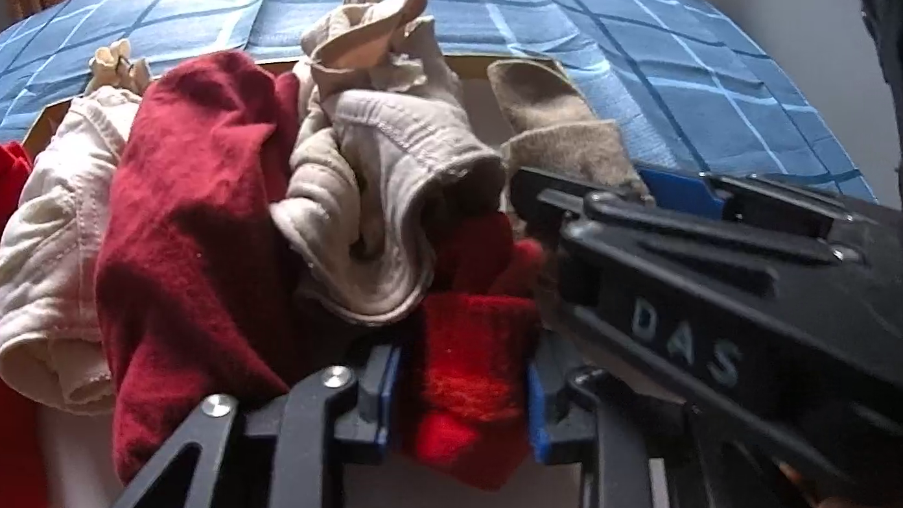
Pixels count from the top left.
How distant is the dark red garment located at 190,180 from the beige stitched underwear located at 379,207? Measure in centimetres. 4.8
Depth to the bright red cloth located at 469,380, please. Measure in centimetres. 8.2
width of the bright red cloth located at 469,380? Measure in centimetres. 2.8
